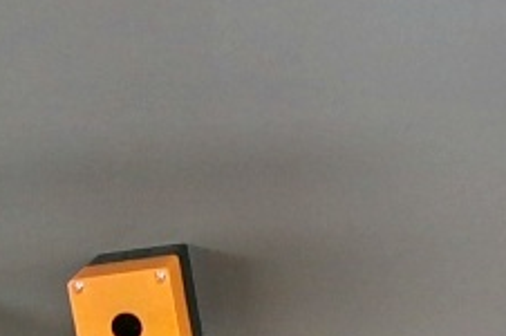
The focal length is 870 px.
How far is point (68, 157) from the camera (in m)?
0.651
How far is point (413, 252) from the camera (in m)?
0.654
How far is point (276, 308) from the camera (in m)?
0.661
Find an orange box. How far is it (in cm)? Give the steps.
Location: (130, 303)
Edge pixels: (75, 325), (197, 306)
Size in pixels = sqrt((197 - 75)^2 + (325 - 306)^2) = 123 px
Physical size: about 8.4 cm
Distance from the camera = focal length * physical size / size in pixels = 870 * 8.4 / 123 = 59.4 cm
